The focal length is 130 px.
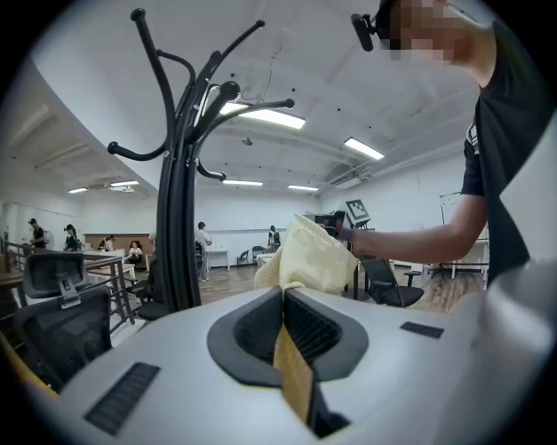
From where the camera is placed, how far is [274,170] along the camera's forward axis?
14.434 feet

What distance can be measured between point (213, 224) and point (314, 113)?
4565 millimetres

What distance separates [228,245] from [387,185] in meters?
5.725

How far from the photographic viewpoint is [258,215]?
17.286ft

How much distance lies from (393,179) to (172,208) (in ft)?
15.590

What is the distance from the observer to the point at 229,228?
4.848 meters

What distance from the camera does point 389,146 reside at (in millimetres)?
2905

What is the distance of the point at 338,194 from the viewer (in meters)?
5.228

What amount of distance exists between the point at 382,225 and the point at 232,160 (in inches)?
192.90

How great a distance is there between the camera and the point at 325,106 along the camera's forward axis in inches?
81.42

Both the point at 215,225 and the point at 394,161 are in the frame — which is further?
the point at 215,225

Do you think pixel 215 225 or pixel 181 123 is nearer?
pixel 181 123

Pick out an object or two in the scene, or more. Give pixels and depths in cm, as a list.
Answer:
- coat rack [181,173]: 16.4 cm

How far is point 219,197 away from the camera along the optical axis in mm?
4752

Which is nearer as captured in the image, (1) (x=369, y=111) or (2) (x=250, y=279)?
(1) (x=369, y=111)

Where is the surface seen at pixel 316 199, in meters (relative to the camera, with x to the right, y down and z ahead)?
(1.848, -1.123, 6.289)

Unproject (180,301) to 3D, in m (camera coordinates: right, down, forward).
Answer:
(-0.134, 0.108, 0.143)

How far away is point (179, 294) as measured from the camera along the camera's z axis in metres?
0.143
